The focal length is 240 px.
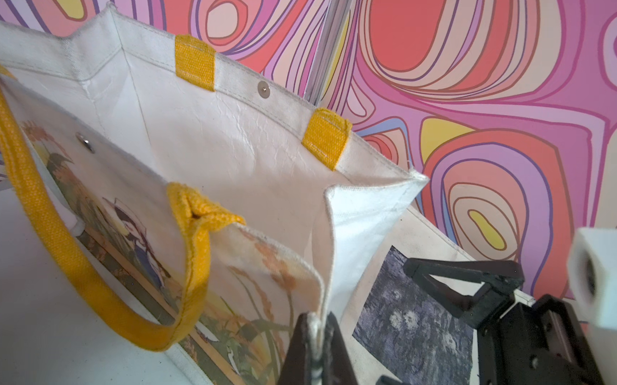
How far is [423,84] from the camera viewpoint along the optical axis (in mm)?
488

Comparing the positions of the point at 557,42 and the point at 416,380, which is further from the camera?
the point at 557,42

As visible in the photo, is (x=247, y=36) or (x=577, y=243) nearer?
(x=577, y=243)

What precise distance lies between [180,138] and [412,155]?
48.0cm

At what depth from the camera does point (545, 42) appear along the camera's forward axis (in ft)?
1.136

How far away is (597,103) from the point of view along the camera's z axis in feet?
1.083

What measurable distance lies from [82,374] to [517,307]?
1.304 ft

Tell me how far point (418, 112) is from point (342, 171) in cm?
41.0

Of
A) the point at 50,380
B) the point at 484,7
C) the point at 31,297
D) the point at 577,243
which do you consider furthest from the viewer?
the point at 484,7

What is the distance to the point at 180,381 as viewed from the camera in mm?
257

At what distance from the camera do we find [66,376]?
0.786ft

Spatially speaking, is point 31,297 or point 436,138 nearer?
point 31,297

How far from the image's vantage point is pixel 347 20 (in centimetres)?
56.0

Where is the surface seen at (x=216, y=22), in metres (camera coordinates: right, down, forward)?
(-0.158, -0.273, 0.415)

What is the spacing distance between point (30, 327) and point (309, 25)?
639 millimetres

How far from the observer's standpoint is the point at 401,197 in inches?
6.27

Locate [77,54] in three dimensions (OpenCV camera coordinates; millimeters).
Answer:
(-205, -115, 218)

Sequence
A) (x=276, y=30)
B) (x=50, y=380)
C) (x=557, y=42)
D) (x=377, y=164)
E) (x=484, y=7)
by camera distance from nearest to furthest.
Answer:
(x=377, y=164) → (x=50, y=380) → (x=557, y=42) → (x=484, y=7) → (x=276, y=30)

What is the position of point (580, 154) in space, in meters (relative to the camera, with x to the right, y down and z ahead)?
(0.418, -0.055, 0.359)

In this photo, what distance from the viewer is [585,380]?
0.403 ft

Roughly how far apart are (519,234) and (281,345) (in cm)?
53.1

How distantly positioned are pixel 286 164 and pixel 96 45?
0.202 m

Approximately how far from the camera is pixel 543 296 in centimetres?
17.2
